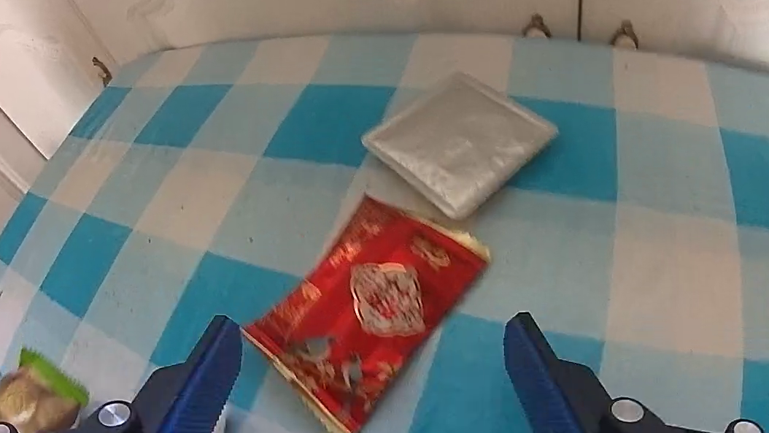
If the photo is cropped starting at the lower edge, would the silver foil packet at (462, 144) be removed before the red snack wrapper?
No

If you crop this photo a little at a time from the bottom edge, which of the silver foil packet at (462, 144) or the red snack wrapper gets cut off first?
The red snack wrapper

